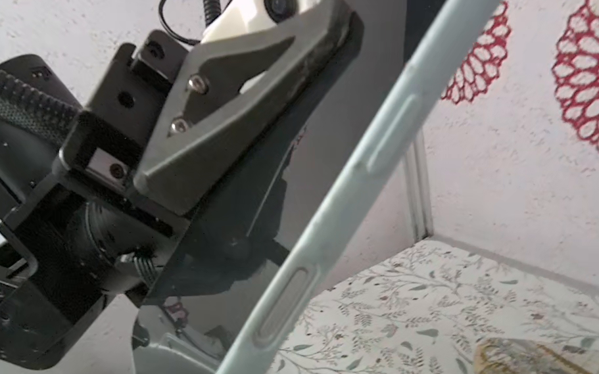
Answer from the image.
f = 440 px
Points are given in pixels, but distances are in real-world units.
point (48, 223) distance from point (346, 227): 8.0 inches
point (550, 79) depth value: 25.9 inches
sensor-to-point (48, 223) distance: 9.2 inches
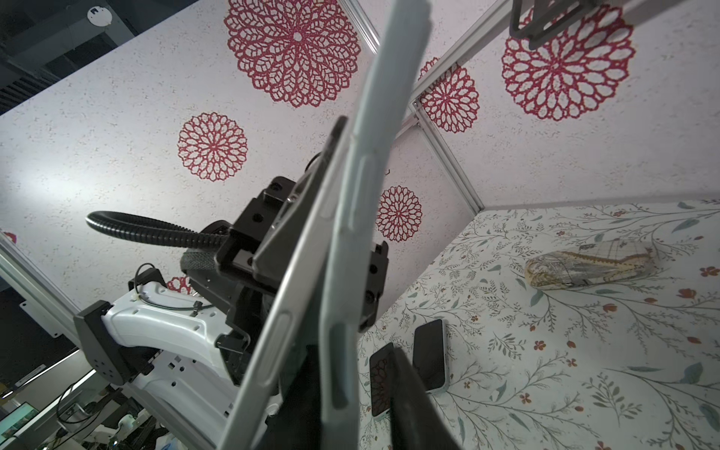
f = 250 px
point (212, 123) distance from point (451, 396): 30.9 inches
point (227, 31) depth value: 26.8 inches
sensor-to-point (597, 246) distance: 15.7 inches
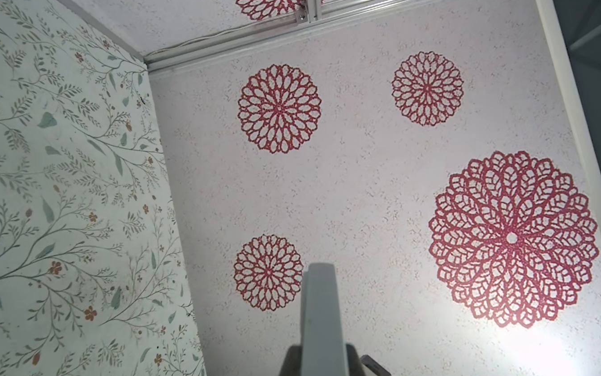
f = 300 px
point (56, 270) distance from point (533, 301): 34.9 inches
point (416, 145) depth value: 27.8 inches
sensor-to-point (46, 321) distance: 14.5 inches
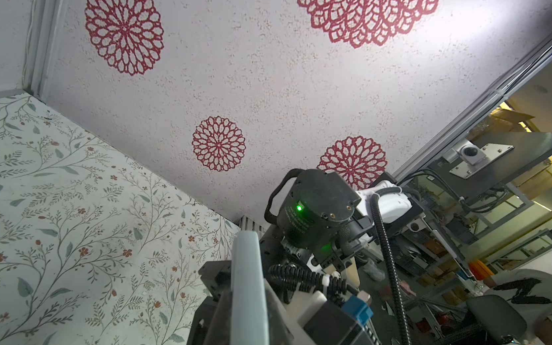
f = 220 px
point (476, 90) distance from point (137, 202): 35.7 inches
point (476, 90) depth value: 25.5 inches
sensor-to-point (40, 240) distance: 13.1 inches
